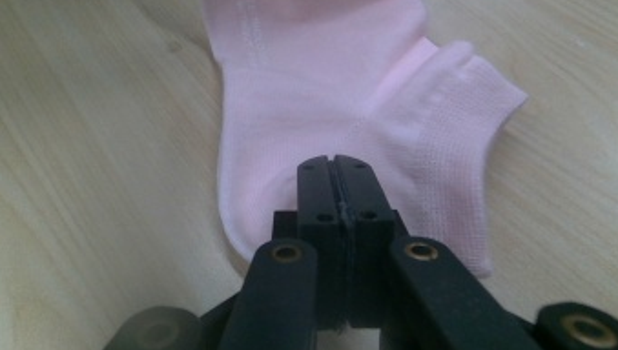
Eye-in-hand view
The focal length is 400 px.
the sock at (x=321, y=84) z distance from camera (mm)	132
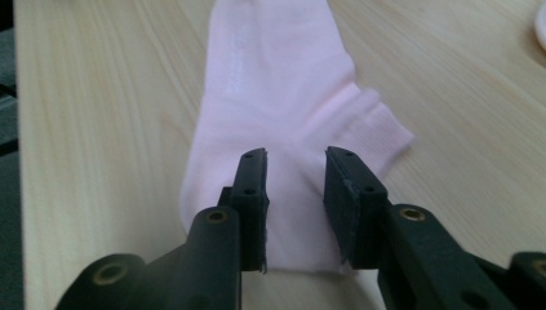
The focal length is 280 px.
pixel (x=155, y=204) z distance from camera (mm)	127
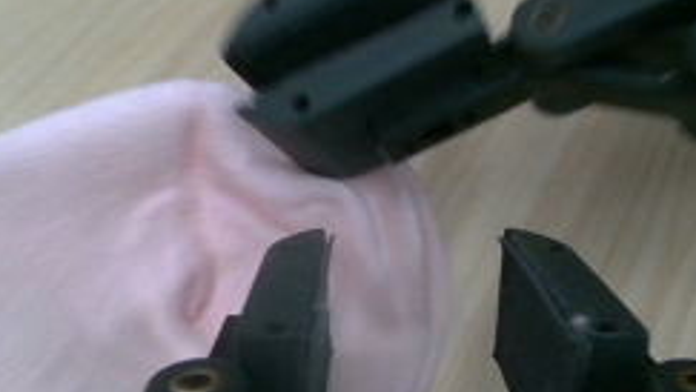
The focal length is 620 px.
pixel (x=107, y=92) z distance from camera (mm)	146
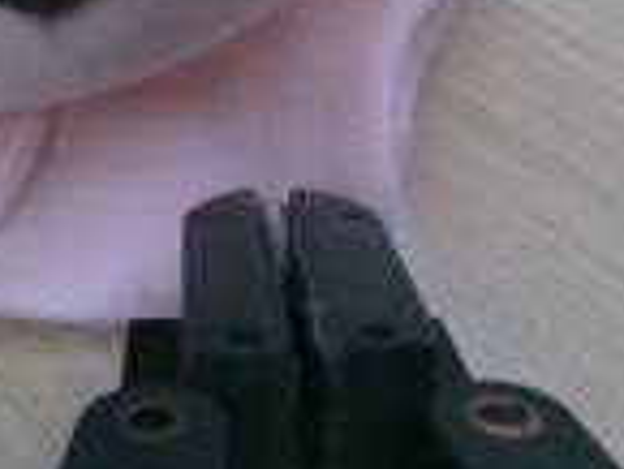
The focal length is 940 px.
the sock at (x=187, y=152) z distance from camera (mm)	114
